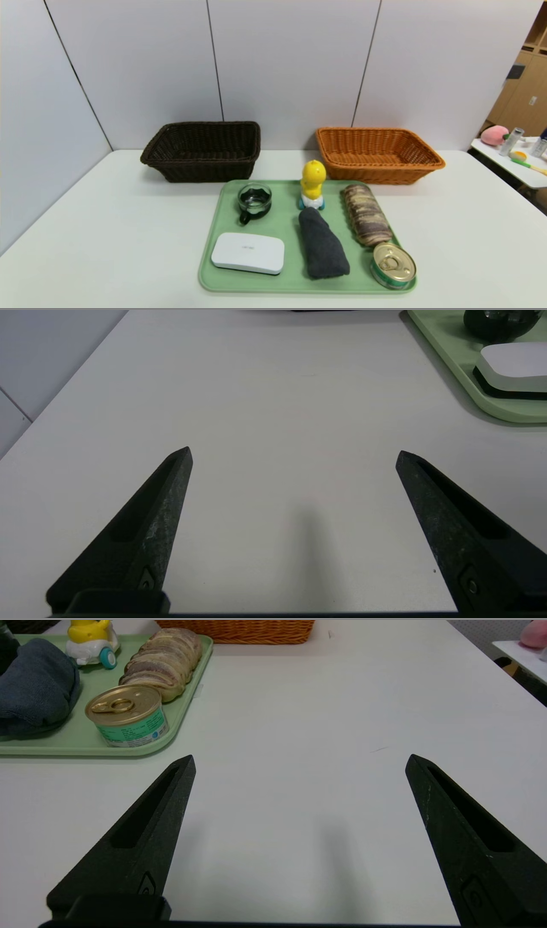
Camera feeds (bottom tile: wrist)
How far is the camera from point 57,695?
0.275m

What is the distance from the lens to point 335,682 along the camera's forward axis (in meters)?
0.354

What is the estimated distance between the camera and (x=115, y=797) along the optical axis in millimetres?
222

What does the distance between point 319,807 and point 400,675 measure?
259 mm

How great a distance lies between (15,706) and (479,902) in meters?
0.337

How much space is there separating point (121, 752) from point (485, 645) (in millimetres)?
1715

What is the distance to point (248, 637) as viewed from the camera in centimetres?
42.6

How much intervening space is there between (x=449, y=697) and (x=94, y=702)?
38.1cm

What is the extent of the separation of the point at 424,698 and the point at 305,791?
212 mm

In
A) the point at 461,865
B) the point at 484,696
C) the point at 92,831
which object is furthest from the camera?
the point at 484,696

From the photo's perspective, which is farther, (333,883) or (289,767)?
(289,767)

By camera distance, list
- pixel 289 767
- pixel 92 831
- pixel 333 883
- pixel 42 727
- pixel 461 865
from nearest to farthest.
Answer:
pixel 461 865 → pixel 333 883 → pixel 92 831 → pixel 289 767 → pixel 42 727

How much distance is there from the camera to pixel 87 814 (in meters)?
0.211

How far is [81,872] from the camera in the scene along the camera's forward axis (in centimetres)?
6.9

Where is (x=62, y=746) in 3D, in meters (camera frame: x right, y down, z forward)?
(-0.207, -0.030, 0.267)

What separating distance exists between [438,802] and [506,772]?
202mm

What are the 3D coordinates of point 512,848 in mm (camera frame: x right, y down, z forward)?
(67, 20, 78)

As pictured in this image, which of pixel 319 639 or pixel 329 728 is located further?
pixel 319 639

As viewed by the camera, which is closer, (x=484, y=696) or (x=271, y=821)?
(x=271, y=821)

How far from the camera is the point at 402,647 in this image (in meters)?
0.430

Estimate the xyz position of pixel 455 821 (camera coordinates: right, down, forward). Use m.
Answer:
(0.058, 0.014, 0.089)

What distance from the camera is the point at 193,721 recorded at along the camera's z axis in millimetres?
296

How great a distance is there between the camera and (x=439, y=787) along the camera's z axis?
0.102m
